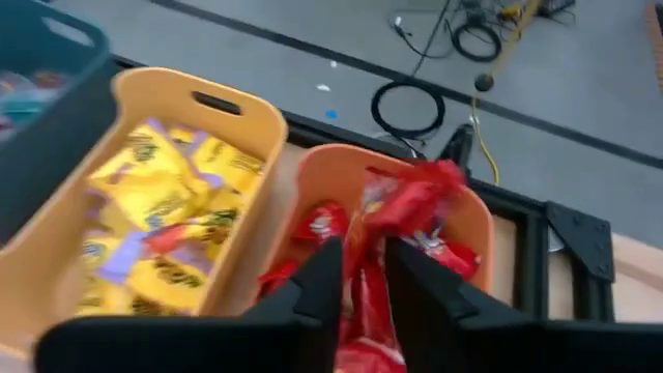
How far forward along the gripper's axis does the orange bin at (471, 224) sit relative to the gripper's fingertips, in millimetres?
123
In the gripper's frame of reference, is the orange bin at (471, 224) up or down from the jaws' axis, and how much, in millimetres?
down by 54
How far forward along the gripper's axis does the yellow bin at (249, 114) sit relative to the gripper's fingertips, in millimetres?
180
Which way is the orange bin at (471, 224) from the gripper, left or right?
right
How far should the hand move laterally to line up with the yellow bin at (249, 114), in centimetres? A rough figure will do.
left by 8
